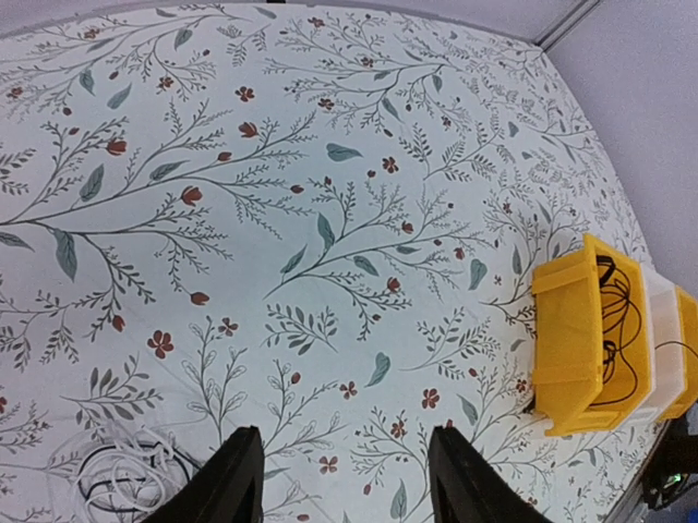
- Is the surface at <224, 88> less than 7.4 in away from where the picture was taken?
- Nope
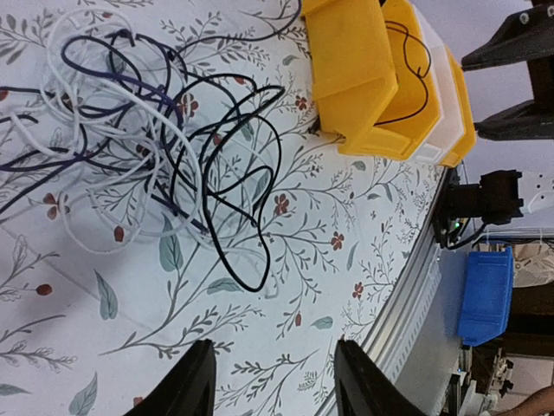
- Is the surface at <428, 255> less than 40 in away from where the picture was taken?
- Yep
